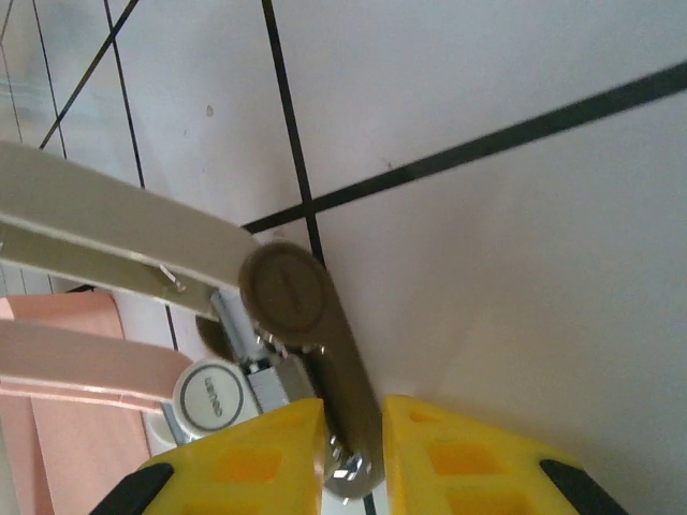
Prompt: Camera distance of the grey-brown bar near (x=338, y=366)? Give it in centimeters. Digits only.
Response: 10.2

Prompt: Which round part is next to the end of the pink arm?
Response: A white round cap with lettering

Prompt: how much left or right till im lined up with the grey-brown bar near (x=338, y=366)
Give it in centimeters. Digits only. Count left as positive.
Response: +0.3

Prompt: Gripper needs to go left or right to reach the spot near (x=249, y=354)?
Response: left

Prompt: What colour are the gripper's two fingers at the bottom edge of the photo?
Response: Yellow

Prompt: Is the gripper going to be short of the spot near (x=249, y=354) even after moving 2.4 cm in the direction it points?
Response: No.

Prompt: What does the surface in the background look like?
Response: It is a pale, whitish surface divided into tiles by dark lines.

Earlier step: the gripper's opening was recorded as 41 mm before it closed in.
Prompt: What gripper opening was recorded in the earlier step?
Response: 41 mm

